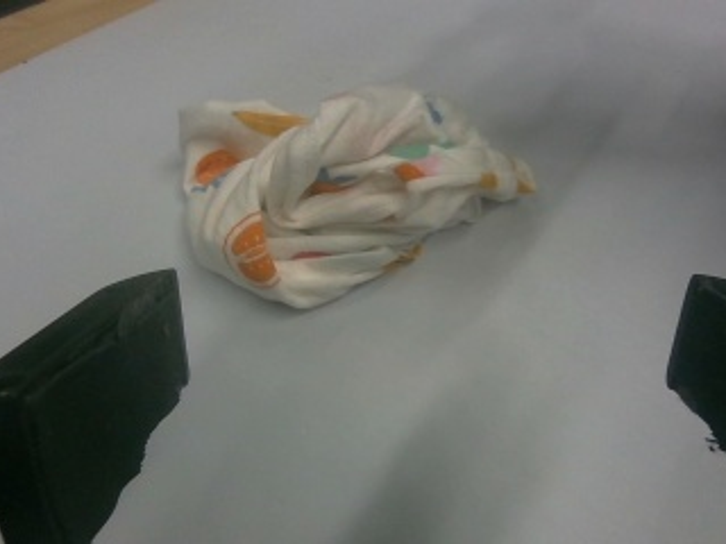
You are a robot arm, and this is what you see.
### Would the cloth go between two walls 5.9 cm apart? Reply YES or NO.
NO

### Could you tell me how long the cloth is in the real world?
around 15.4 cm

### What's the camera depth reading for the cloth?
around 19.0 cm

